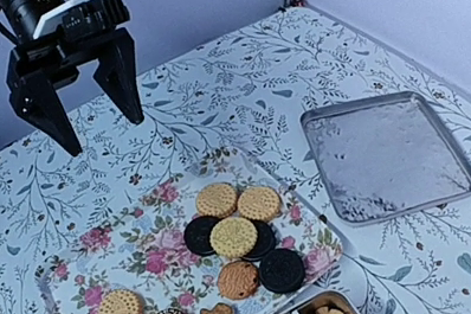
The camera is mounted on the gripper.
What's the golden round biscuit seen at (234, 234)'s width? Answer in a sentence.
The width of the golden round biscuit seen at (234, 234) is 1.9 inches.

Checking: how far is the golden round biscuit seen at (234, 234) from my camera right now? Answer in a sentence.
Seen from the camera, the golden round biscuit seen at (234, 234) lies at a depth of 16.1 inches.

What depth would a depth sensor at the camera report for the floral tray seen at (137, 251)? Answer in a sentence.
The floral tray seen at (137, 251) lies at roughly 17.7 inches from the camera.

